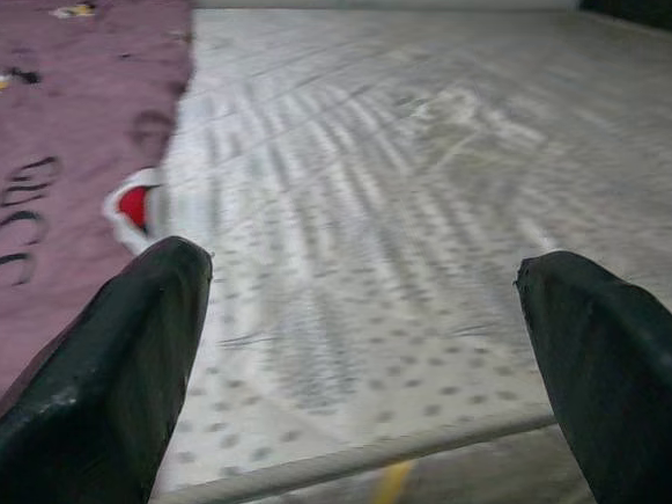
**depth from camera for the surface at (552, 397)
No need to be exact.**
Somewhere near 4 in.

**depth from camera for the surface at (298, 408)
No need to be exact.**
Somewhere near 10 in.

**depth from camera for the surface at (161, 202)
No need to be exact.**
Somewhere near 16 in.

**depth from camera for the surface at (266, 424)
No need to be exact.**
Somewhere near 10 in.

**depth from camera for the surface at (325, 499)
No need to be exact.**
Somewhere near 9 in.

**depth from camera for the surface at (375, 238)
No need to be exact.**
Somewhere near 16 in.

